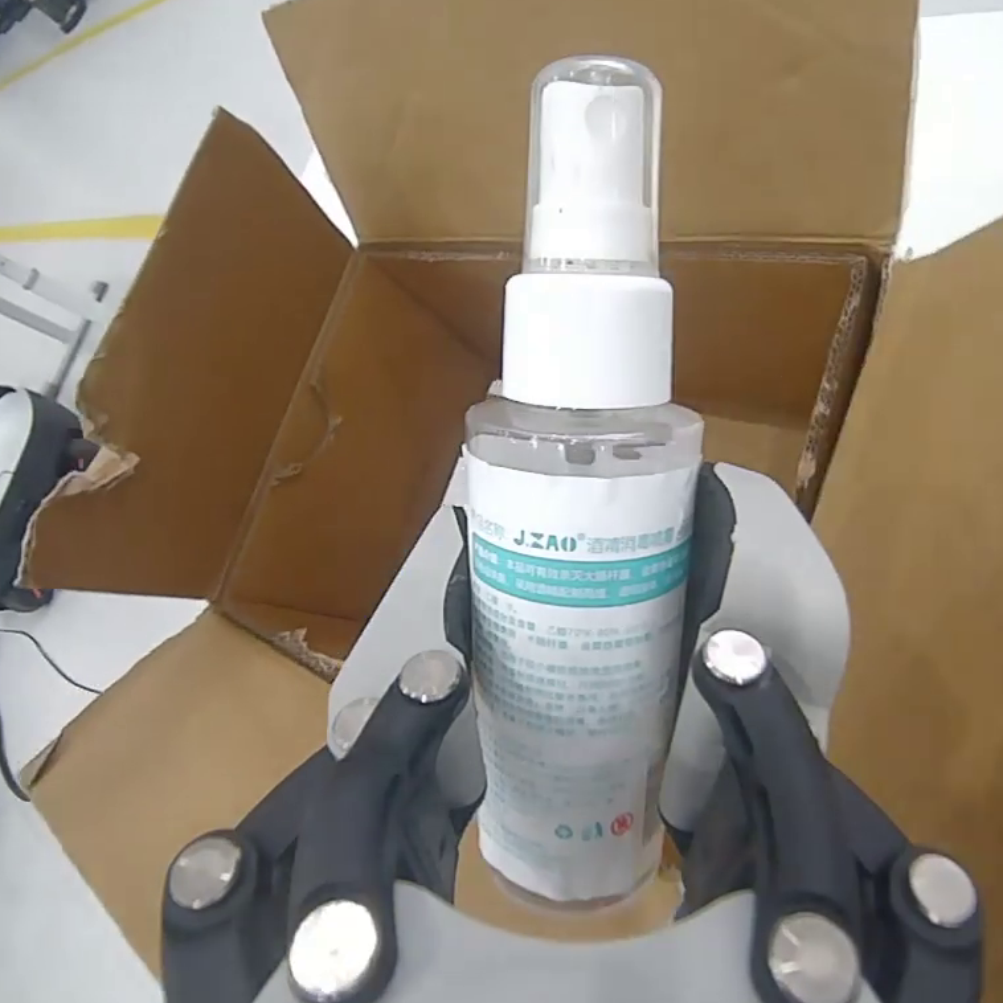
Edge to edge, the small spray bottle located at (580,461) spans 3.6 cm.
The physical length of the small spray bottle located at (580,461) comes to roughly 14.2 cm.
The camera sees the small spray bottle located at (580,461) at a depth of 9.2 cm.
